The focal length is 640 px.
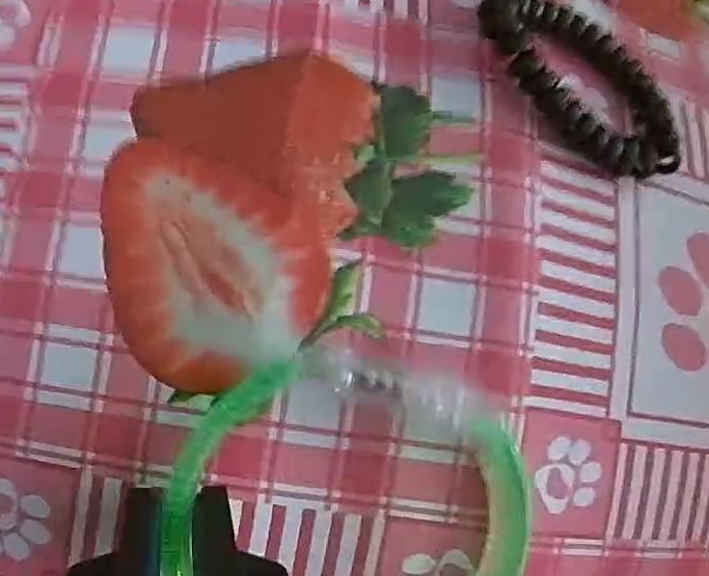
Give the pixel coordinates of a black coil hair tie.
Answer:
[582,87]

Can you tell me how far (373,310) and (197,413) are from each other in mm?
44

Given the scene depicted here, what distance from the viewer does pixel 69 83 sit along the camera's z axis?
13.9 cm

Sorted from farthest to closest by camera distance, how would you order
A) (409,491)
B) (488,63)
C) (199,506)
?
1. (488,63)
2. (409,491)
3. (199,506)

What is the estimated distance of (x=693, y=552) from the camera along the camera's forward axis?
0.15 m

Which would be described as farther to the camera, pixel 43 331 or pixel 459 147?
pixel 459 147

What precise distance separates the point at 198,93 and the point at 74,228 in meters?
0.04

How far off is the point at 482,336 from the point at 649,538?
73mm

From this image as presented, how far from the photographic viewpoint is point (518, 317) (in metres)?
0.15

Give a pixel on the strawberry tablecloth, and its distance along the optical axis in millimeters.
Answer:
(396, 284), 145 millimeters

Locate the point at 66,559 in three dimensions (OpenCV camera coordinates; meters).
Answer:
(-0.060, 0.059, 0.119)

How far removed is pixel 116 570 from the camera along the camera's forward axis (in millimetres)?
85

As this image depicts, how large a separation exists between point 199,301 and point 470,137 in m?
0.08

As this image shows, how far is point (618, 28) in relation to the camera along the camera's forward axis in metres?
0.17

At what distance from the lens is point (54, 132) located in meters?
0.14

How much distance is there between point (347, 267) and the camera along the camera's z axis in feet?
0.47

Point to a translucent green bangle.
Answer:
(499, 502)

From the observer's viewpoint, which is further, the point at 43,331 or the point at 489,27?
the point at 489,27

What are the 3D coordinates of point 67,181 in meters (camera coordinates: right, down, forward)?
(-0.064, -0.026, 0.134)

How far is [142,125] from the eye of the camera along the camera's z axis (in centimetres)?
14.0
